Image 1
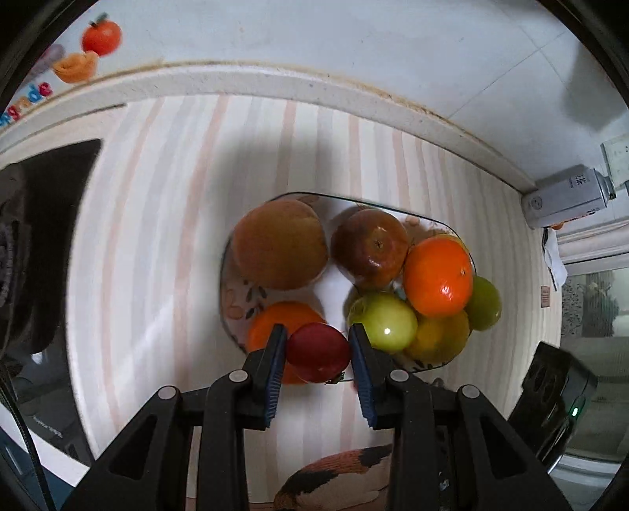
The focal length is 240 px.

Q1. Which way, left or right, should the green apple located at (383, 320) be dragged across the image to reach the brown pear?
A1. left

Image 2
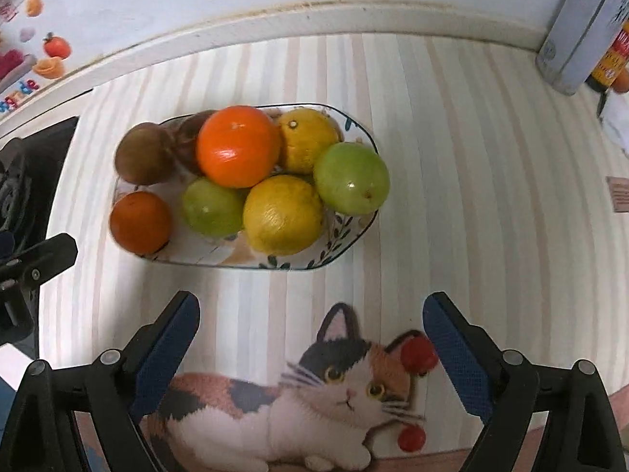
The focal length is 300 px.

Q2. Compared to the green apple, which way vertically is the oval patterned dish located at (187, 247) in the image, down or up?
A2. down

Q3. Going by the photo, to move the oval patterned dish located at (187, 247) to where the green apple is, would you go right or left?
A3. right

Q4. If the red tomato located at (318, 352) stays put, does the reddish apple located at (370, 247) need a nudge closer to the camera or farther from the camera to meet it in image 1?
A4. closer

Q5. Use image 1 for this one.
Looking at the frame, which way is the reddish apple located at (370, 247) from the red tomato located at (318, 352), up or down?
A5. up

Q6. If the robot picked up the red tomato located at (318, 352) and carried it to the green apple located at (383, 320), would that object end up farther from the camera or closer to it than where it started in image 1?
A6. farther

